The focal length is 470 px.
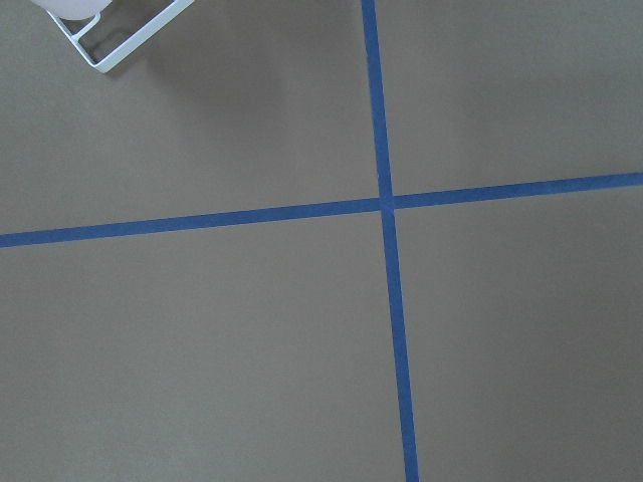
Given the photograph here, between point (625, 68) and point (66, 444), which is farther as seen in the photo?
point (66, 444)

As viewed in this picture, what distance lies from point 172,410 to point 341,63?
29.2cm

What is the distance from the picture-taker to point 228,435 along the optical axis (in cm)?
35.9

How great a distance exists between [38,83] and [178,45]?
11.1cm

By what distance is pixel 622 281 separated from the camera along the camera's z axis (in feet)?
1.132

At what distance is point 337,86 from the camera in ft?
1.137

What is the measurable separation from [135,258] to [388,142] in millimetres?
211

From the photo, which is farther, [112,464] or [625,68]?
[112,464]

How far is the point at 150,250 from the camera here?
35.6 centimetres

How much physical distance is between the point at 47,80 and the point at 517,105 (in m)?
0.353

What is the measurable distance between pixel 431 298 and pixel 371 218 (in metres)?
0.075

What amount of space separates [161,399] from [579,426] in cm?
31.8

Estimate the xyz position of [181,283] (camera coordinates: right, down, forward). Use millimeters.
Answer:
(-107, 30, 356)

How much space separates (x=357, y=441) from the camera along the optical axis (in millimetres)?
356

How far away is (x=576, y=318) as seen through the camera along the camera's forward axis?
347 mm

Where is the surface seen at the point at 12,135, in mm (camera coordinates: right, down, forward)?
(-237, -83, 356)

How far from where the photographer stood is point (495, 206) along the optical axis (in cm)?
34.6

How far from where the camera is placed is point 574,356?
34.8 centimetres

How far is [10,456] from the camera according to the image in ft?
1.198

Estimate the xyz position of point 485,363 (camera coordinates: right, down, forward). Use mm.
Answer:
(123, 90, 350)
